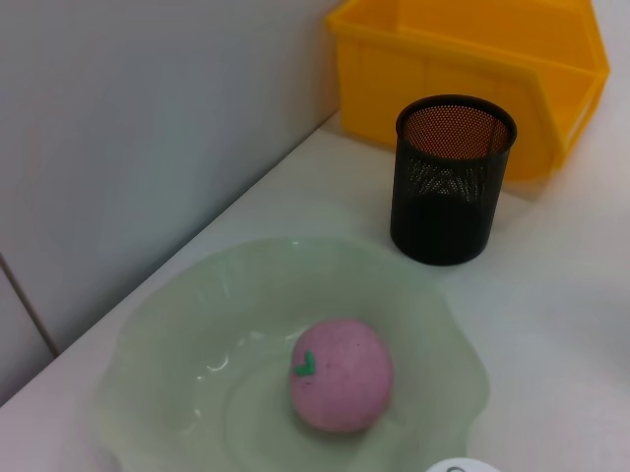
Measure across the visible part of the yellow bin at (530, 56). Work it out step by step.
Actual span: about 23.2 cm
Edge pixels: (341, 90), (601, 90)
Span in the image = 601 - 341 = 260 px
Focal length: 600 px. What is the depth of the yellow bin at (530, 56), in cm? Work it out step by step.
Distance from the camera = focal length * actual span / span in the image = 600 * 23.2 / 260 = 53.5 cm
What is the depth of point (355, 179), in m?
0.55
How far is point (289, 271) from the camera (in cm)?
41.6
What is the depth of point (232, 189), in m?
0.53
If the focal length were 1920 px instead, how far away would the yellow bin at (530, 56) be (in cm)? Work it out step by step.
Distance from the camera = focal length * actual span / span in the image = 1920 * 23.2 / 260 = 171.3 cm
